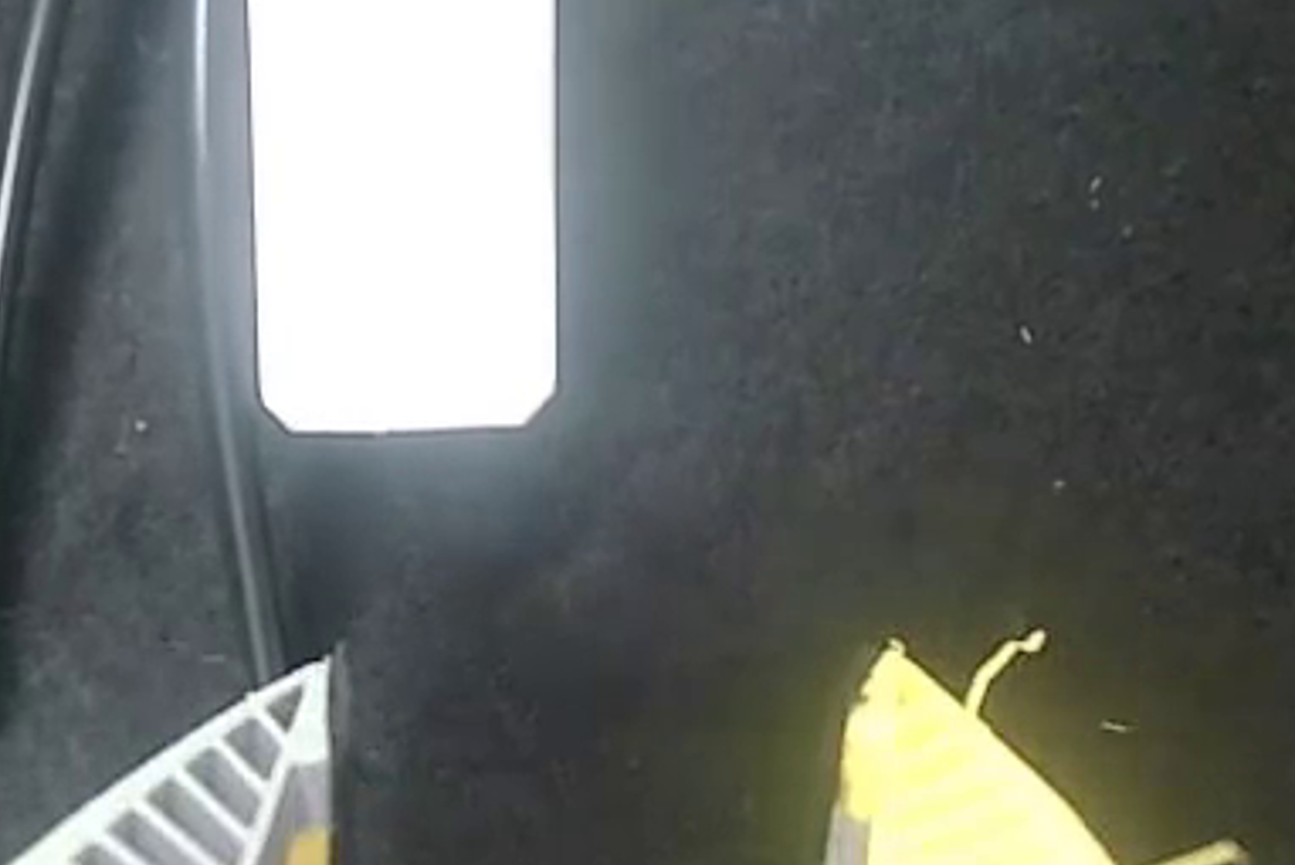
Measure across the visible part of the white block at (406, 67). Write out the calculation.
Physical size ~ 2.1 cm
Edges: (252, 67), (554, 67)
Size in the image = 554 - 252 = 302 px
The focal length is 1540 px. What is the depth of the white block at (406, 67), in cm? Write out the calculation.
Depth = focal length * physical size / size in the image = 1540 * 2.1 / 302 = 10.7 cm
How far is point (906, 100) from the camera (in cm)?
13.5
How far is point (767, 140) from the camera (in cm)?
13.6
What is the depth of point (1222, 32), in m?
0.135
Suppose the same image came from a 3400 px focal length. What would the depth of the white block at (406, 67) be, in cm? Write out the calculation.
Depth = focal length * physical size / size in the image = 3400 * 2.1 / 302 = 23.6 cm
